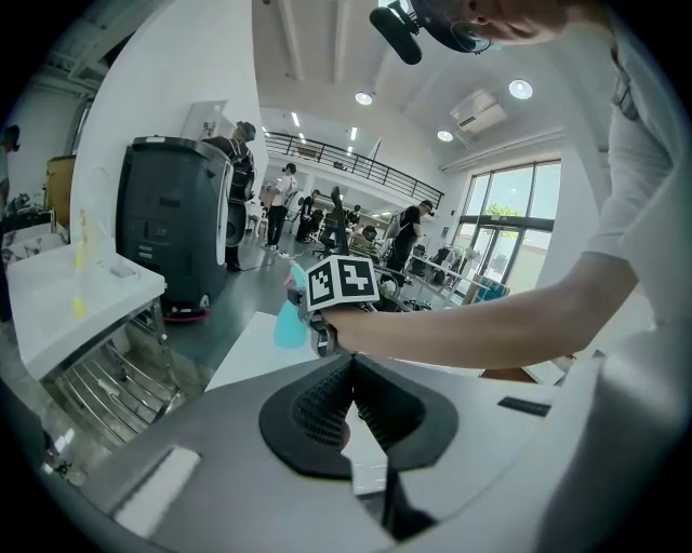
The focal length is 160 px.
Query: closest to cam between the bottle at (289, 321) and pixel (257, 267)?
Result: the bottle at (289, 321)
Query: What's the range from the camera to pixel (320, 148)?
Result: 15.7 feet
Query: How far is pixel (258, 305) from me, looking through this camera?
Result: 4.1 feet
